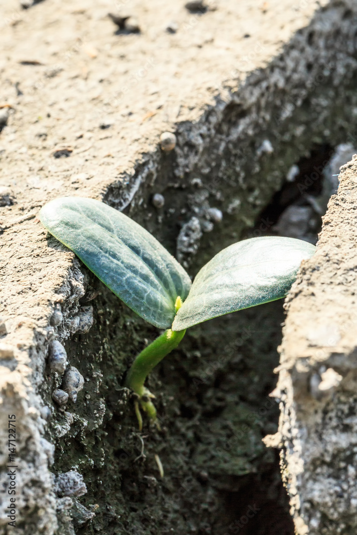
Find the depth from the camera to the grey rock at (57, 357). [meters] 0.151 m.
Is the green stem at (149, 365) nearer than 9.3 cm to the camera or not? No.
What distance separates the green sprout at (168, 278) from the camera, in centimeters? 17.0 cm.
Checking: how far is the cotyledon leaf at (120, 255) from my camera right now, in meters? 0.162 m.
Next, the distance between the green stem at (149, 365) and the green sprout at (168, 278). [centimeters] 2.0 cm.
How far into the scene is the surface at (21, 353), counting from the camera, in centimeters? 14.3 cm.
